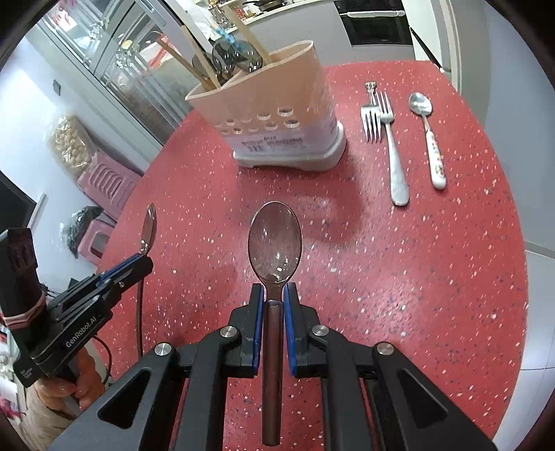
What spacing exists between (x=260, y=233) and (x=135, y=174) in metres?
1.545

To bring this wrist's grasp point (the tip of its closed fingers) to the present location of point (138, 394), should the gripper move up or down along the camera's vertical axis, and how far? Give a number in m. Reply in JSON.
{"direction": "down", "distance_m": 0.017}

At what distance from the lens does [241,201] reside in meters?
0.259

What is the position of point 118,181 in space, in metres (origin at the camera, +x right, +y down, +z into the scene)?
(-1.056, -0.384, 1.161)

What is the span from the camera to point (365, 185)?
0.631 feet

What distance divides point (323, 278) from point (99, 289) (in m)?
0.184

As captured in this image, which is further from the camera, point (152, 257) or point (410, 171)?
point (152, 257)

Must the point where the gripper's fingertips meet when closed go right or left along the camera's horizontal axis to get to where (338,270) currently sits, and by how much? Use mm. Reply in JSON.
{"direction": "right", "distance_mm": 54}

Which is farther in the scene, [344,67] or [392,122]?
[344,67]

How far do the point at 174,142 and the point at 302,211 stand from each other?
49.7 cm

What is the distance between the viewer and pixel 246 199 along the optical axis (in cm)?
25.6

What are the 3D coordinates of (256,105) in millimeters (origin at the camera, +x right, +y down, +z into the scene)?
(-14, -123, 172)

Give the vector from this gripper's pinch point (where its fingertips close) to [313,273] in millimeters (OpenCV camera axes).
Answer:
(34, -6, 48)

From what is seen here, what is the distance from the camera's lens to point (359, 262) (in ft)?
0.533

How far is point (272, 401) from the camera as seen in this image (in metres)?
0.081

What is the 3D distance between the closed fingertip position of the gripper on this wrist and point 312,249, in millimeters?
72

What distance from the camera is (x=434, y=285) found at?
12.5 centimetres

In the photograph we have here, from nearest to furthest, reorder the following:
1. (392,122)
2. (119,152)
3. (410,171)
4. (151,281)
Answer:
(410,171) → (392,122) → (151,281) → (119,152)

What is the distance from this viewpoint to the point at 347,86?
0.297 meters

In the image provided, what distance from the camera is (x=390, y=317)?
13.1cm

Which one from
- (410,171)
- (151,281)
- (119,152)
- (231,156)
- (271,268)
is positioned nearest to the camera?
(271,268)

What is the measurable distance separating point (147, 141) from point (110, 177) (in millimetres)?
441

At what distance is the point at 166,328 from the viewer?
21.9 centimetres

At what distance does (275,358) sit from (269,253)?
0.060 metres

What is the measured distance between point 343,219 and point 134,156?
138.1cm

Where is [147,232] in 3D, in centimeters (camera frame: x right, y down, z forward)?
(-11.6, -0.4, 17.6)

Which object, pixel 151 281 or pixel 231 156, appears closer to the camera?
pixel 151 281
